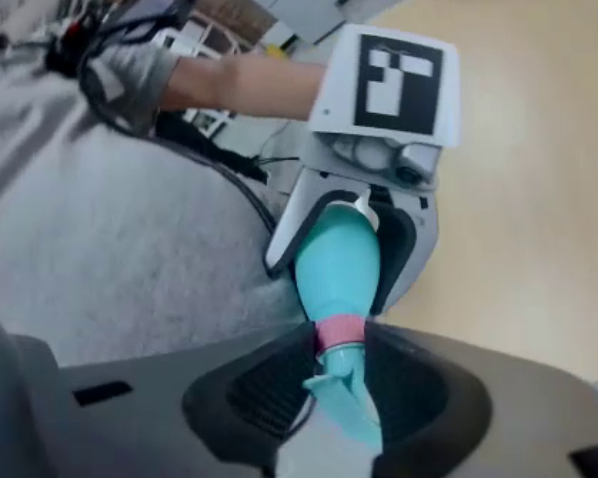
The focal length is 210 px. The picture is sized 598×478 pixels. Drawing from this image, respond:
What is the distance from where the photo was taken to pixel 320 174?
142 millimetres

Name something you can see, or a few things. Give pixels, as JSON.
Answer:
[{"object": "pink collar", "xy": [340, 334]}]

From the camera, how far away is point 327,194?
14.5 centimetres

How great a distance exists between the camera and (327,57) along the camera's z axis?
5.950 ft

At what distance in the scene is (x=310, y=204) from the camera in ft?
0.491

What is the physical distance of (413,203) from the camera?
13.3cm

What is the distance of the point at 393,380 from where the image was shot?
79 millimetres
